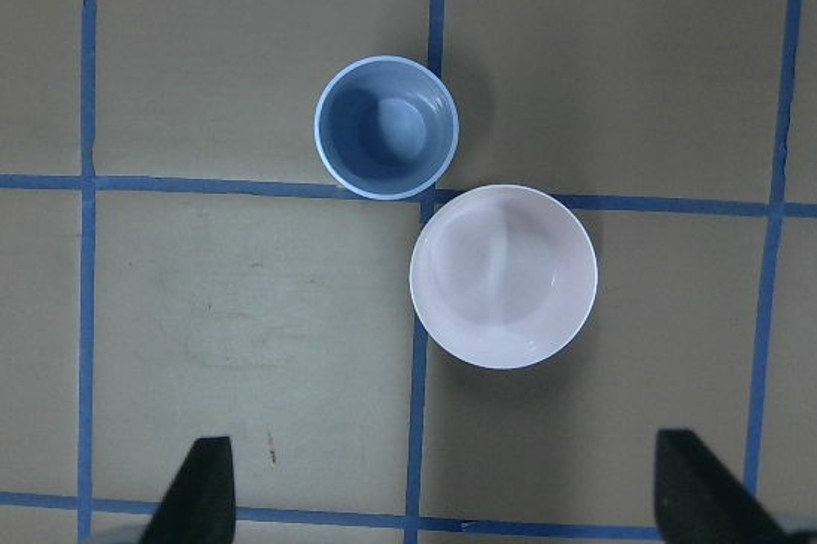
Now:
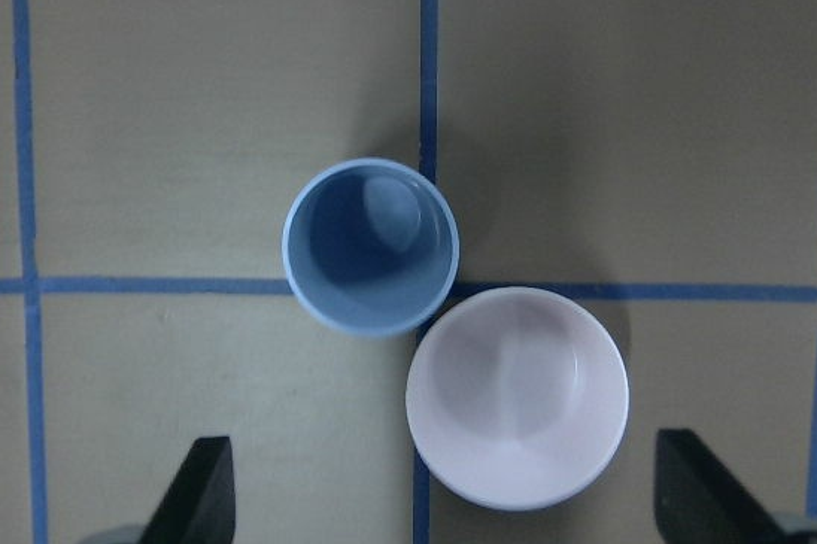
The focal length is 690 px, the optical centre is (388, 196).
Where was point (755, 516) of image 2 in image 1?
on the gripper
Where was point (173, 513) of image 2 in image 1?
on the gripper
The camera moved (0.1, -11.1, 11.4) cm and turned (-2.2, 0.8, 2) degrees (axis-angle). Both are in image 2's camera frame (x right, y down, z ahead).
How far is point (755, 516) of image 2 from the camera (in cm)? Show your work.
Match in image 1: it moves with the camera, so can't triangulate
Estimated depth ≈ 11.1 cm
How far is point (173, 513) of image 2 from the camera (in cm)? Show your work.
Match in image 1: it moves with the camera, so can't triangulate
Estimated depth ≈ 11.5 cm
